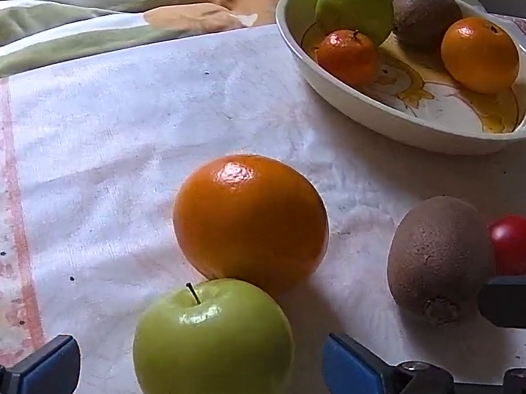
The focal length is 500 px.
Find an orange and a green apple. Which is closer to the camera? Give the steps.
Orange: at (249, 217), depth ≈ 17.5 cm
Green apple: at (212, 346), depth ≈ 14.7 cm
Depths: 14.7 < 17.5
Closer to the camera: green apple
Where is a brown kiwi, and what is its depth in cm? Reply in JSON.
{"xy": [441, 259], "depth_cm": 18.5}
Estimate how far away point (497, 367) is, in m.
0.19
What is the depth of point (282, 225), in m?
0.18
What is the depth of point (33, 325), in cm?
20.1
